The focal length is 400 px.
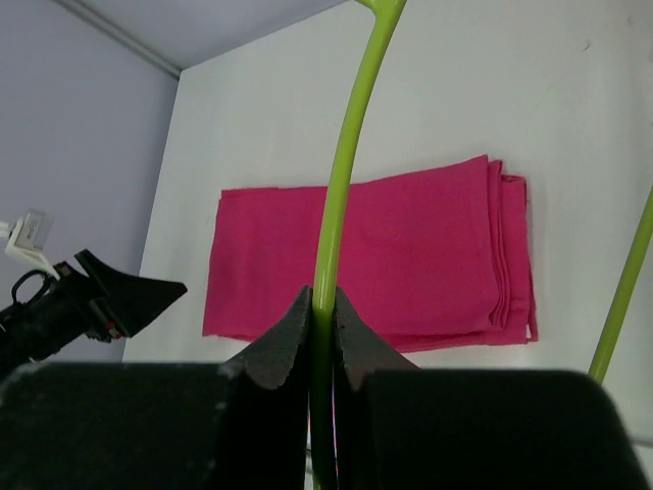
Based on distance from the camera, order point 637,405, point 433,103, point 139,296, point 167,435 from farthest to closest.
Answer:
point 433,103 > point 139,296 > point 637,405 > point 167,435

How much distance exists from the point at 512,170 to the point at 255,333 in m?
0.417

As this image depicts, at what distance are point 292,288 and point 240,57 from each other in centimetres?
51.5

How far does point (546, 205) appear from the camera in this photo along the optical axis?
1.415 ft

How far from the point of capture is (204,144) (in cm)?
81.3

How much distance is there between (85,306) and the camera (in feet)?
1.334

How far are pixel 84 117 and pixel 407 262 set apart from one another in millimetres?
712

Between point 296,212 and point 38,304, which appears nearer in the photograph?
point 38,304

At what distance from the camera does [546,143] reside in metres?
0.444

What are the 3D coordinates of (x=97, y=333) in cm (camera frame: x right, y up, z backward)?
(-24.0, -9.3, -41.3)

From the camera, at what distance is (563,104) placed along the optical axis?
442mm

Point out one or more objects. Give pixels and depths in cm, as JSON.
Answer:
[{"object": "trousers", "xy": [408, 255], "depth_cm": 48.6}, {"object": "green bar", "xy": [348, 173], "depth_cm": 11.6}]

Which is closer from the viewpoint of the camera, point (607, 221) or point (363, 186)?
point (607, 221)

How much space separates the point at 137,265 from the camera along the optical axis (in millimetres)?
880

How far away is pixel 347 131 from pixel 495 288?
351 mm

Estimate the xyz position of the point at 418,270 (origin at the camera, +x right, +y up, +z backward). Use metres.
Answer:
(0.108, -0.030, -0.475)

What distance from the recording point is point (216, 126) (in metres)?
0.804

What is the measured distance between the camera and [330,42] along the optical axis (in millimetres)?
674
